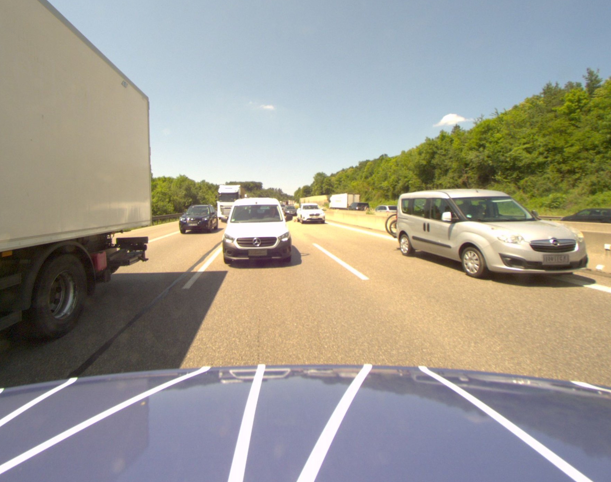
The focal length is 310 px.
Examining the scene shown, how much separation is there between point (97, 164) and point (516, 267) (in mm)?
7098

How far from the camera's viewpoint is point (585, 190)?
1450 inches

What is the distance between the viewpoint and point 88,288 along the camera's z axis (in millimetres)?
4161

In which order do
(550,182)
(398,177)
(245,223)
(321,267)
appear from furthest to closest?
(398,177) > (550,182) > (245,223) > (321,267)

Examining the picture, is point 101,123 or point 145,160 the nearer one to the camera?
point 101,123

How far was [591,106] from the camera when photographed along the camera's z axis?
42.5 m

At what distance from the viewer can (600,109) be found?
38573 millimetres

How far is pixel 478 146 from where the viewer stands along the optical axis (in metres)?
54.3

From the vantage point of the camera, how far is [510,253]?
6.15 metres

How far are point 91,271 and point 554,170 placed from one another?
48.5m

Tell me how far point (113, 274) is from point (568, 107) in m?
55.4

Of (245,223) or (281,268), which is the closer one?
(281,268)

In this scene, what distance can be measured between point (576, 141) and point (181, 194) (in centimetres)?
5961

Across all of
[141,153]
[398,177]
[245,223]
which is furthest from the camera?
[398,177]

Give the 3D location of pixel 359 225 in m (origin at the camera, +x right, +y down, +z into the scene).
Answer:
(3.37, -1.11, 21.48)

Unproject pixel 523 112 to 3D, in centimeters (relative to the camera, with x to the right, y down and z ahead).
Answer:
(3661, -2220, 5756)

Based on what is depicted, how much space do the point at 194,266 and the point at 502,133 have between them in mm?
57594

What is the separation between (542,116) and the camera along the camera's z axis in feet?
148

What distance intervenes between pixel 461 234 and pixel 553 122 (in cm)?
4772

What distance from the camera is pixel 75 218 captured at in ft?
12.1

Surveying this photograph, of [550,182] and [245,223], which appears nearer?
[245,223]

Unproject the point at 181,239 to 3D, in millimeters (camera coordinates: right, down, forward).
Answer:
(-6480, -92, 15580)

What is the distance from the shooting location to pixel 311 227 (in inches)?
894
